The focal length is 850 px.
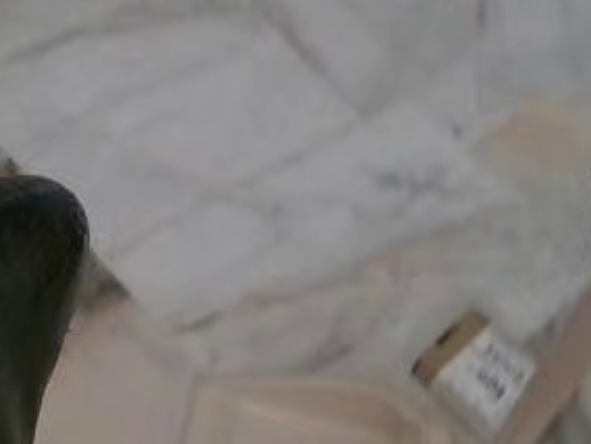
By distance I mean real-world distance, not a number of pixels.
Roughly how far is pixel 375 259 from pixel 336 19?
37.1 cm

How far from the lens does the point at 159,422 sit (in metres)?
0.820

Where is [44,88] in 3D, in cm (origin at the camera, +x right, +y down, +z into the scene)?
(-31.4, -16.6, 102.7)

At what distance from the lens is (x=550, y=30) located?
1.155 m

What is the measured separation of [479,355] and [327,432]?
17.1 centimetres

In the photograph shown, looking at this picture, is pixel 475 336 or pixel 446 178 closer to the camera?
pixel 475 336

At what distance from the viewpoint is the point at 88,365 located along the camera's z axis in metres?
0.846

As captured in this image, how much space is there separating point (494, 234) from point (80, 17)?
0.602 meters

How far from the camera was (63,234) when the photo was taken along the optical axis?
0.098m

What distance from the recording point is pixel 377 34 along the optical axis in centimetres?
112.4

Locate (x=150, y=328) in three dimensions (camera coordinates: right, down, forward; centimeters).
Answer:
(-15.3, 11.2, 87.4)

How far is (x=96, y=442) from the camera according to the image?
0.803 meters

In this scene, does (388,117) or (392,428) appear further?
(388,117)

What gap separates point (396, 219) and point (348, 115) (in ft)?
0.518

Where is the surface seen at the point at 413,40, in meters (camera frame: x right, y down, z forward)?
(0.155, -0.241, 1.122)

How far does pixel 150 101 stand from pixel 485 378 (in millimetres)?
516

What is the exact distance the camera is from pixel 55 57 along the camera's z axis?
1.055 metres

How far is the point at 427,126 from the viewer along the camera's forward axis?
3.433 feet

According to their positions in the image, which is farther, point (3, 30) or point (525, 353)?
point (3, 30)

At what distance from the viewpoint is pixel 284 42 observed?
43.33 inches

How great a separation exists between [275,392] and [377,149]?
339 mm
